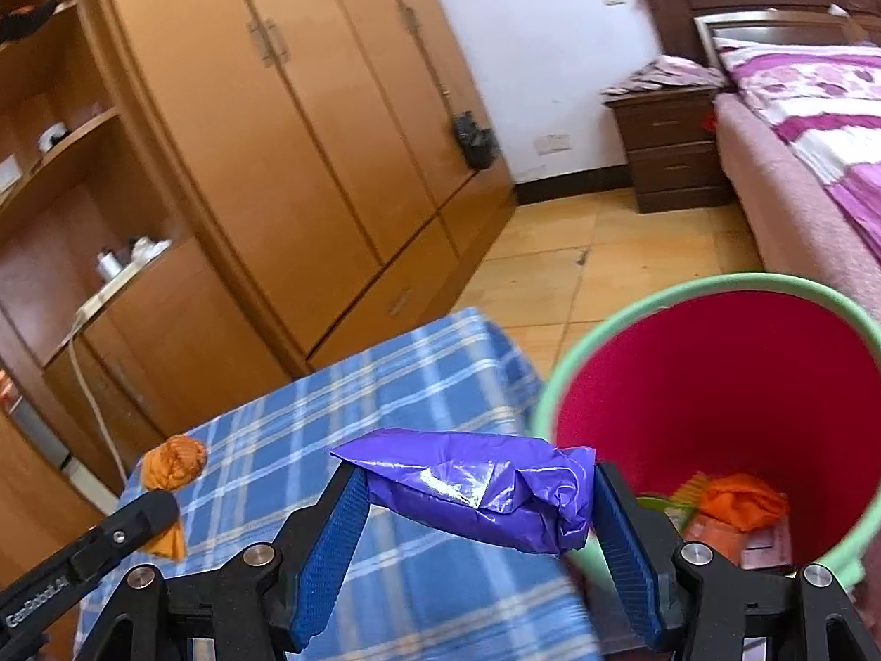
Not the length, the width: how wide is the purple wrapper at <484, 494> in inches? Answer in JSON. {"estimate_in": 1.1}
